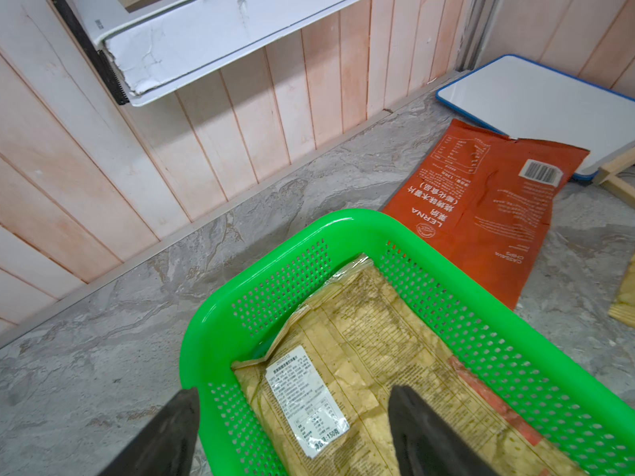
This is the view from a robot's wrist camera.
Would the orange-red bag @ x=474, y=201 appear on the right or left if this photo were shown mirrored? left
With x growing to the right, is centre_x minus the green basket @ x=559, y=399's x greater than zero? no
